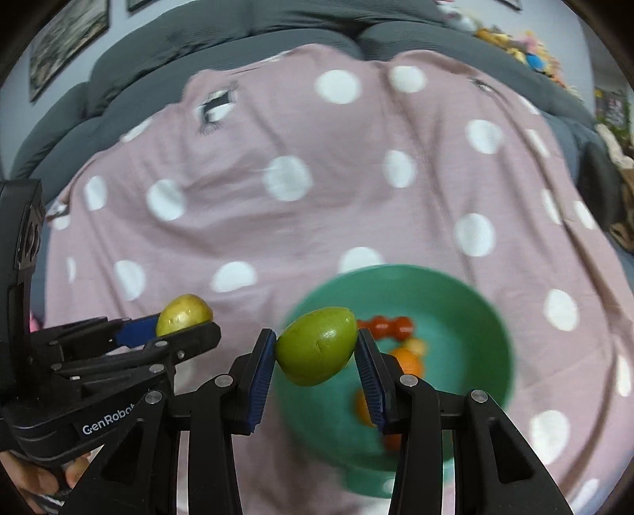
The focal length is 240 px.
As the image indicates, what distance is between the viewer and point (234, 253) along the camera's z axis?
383mm

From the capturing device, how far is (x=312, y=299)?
0.23 m

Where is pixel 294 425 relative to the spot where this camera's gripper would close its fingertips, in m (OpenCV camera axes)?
(-0.016, 0.070, 0.015)

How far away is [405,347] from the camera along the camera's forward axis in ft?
0.76

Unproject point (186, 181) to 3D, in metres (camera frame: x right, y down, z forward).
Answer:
(-0.200, -0.139, 0.321)

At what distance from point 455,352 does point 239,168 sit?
37.4 centimetres

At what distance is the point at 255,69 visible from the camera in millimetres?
311

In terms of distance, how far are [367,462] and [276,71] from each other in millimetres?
520

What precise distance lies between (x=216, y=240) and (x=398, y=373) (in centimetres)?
35.2

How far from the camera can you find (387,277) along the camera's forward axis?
0.26m

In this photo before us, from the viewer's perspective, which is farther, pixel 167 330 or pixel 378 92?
pixel 378 92

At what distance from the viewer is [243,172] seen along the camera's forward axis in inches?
13.10

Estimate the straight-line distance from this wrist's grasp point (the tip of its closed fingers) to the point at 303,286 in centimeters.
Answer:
23.1

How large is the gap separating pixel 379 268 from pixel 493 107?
1.423ft

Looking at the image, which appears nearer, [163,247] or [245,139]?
[245,139]

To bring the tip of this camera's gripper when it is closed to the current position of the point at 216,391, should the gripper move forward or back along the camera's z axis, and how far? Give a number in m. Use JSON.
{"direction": "back", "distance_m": 0.060}

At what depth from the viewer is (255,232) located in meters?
0.37

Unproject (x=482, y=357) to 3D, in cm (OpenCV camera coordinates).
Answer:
(16.4, 8.5, 19.0)

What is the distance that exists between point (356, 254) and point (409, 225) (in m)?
0.10

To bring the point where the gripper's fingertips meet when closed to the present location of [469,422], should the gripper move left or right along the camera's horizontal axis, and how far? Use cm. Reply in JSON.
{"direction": "right", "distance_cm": 4.7}

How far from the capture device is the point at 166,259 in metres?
0.36

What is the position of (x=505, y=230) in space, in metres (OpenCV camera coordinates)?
(0.300, -0.064, 0.299)

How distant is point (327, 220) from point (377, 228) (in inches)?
3.40

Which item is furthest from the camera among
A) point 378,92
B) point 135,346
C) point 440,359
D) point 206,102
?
point 378,92

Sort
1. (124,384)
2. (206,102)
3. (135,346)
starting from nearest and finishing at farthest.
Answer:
(124,384), (135,346), (206,102)

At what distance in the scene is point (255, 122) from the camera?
312 mm

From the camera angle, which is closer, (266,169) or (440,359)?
(440,359)
